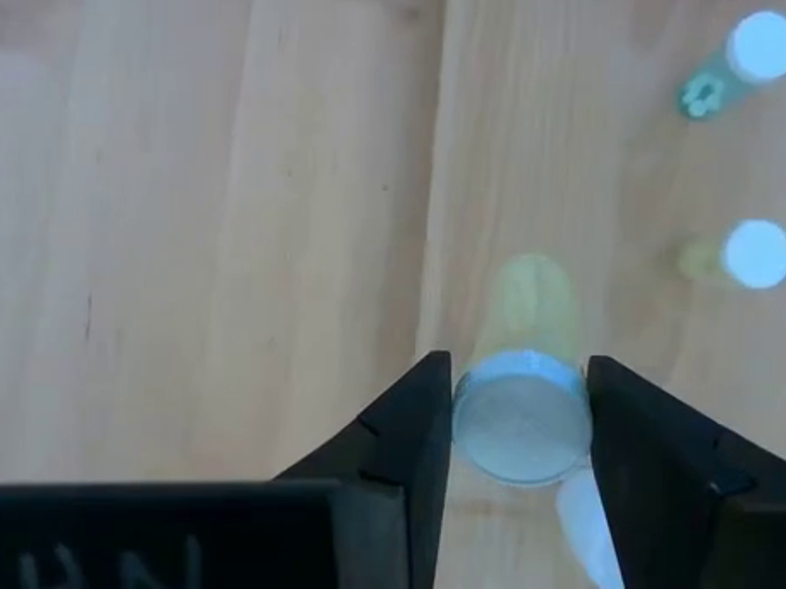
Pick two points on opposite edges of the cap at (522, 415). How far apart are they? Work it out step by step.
Actual size ~ 2.5 cm
Endpoints: (522, 351), (522, 485)
Size in pixels = 485 - 351 = 134 px
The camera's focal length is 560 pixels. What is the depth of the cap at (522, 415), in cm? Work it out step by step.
Distance from the camera = focal length * actual size / size in pixels = 560 * 2.5 / 134 = 10.4 cm
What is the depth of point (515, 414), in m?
0.10
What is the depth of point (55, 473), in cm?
30.6
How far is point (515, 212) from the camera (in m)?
0.28
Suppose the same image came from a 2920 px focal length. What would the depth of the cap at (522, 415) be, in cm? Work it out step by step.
Distance from the camera = focal length * actual size / size in pixels = 2920 * 2.5 / 134 = 54.5 cm
